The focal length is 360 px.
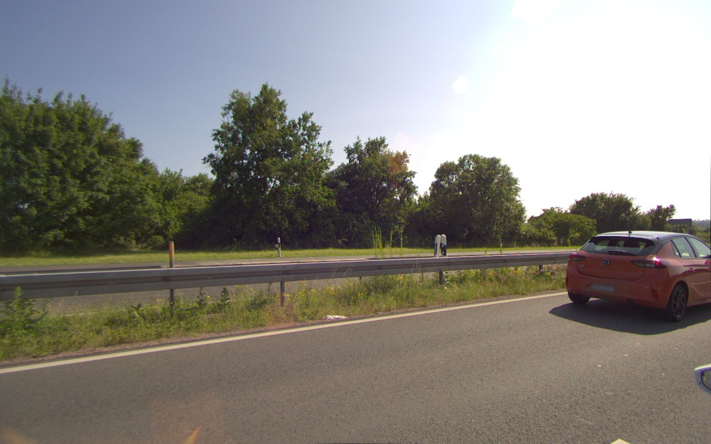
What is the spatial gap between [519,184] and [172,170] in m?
42.6

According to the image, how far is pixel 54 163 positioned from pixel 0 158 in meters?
2.26

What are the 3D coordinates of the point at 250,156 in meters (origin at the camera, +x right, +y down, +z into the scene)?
(-8.30, -5.05, 28.10)

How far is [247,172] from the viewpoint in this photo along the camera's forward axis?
1067 inches

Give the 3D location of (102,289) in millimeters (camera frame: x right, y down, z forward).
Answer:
(-3612, 875, 5150)

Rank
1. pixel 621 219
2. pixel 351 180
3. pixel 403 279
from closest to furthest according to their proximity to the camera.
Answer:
pixel 403 279 < pixel 351 180 < pixel 621 219

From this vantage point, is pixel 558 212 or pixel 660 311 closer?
pixel 660 311

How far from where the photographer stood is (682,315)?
6.17 metres

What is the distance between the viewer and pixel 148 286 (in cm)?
546

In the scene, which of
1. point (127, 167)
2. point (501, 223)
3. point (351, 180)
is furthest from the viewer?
point (501, 223)

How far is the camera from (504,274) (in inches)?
370

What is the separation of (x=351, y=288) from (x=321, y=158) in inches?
815

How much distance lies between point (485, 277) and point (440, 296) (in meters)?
2.63

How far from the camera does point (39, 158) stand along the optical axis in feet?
67.3

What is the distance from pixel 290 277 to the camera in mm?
6581

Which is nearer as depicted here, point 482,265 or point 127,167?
point 482,265

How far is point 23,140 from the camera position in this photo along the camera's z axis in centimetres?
2068

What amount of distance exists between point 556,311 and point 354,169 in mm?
30090

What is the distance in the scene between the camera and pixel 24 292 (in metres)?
4.74

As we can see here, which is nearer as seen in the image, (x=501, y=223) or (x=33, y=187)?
(x=33, y=187)

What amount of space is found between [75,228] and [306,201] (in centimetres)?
1713

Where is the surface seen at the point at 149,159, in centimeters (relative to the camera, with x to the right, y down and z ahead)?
(-1727, -517, 3018)

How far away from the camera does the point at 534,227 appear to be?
1511 inches
